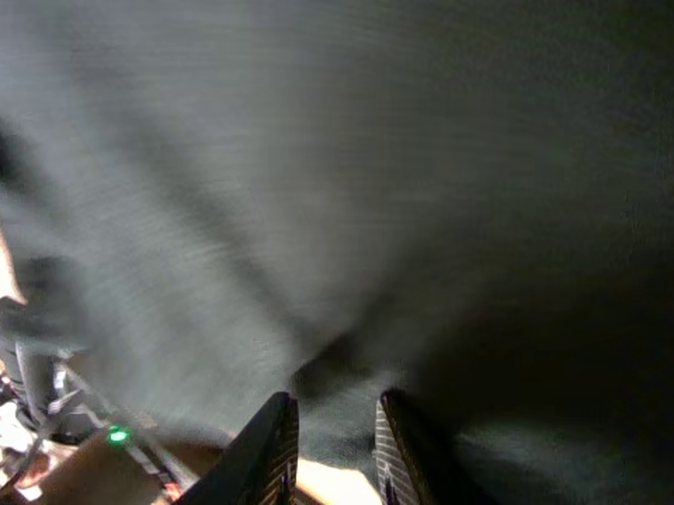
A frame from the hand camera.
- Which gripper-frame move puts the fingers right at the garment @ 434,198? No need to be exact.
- right 1 inch, up 2 inches, back 0 inches
